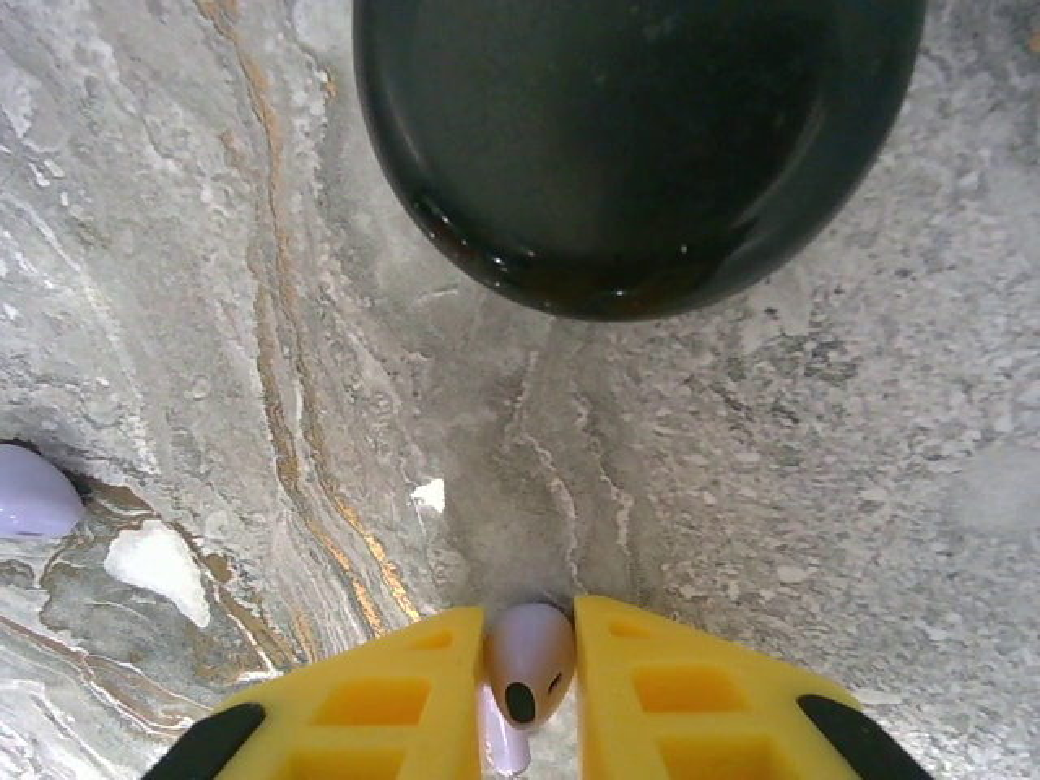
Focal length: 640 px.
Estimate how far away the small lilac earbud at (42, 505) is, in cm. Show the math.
Physical size ≈ 1.3 cm
Endpoints: (42, 459), (42, 537)
Apparent size = 537 - 459 = 78 px
Distance from the camera = focal length · physical size / apparent size = 640 · 1.3 / 78 = 10.7 cm
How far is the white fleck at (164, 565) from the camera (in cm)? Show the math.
Physical size ≈ 1.8 cm
Endpoints: (117, 538), (204, 588)
Apparent size = √((204 - 117)² + (588 - 538)²) = 100 px
Distance from the camera = focal length · physical size / apparent size = 640 · 1.8 / 100 = 11.5 cm
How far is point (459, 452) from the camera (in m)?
0.089
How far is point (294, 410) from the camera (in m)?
0.092
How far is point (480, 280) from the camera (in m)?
0.064
